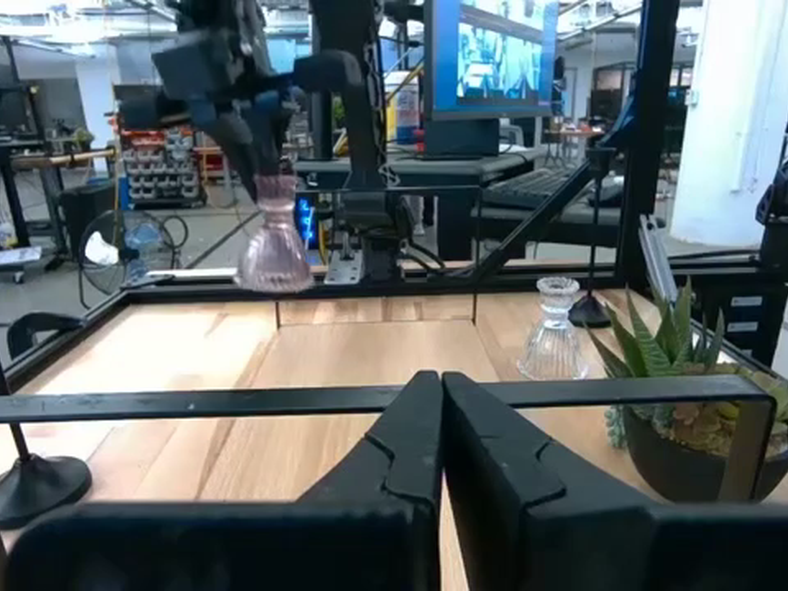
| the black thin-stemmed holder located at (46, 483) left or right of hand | left |
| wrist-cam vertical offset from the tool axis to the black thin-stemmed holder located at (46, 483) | down by 17.4 cm |
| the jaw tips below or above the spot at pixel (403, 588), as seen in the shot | above |
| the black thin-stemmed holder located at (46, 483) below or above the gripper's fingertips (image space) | below |
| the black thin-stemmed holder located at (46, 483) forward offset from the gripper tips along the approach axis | 18.4 cm |
